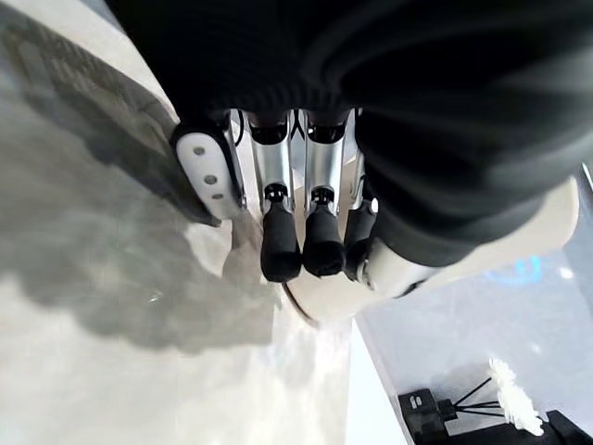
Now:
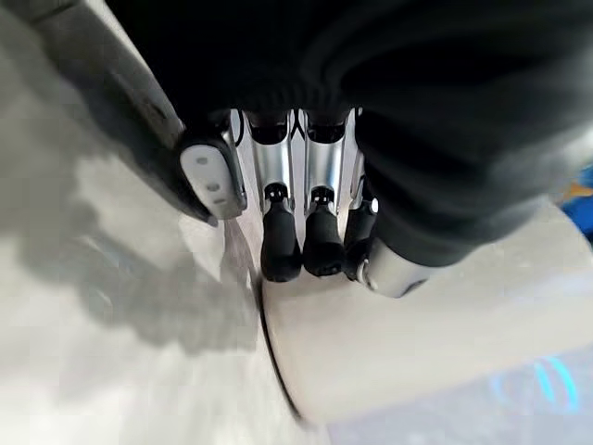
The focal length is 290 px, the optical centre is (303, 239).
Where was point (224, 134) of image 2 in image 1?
on the gripper
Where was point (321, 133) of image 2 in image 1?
on the gripper
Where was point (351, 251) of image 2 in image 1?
on the gripper
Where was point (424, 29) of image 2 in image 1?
on the gripper
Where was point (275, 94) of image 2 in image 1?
on the gripper
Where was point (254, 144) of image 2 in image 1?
on the gripper
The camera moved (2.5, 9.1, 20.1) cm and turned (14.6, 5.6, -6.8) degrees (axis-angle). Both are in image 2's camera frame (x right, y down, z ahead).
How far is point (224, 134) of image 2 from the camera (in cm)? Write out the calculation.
In image 1: it moves with the camera, so can't triangulate
Depth ≈ 9.5 cm
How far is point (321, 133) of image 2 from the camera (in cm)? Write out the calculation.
In image 1: it moves with the camera, so can't triangulate
Depth ≈ 11.9 cm
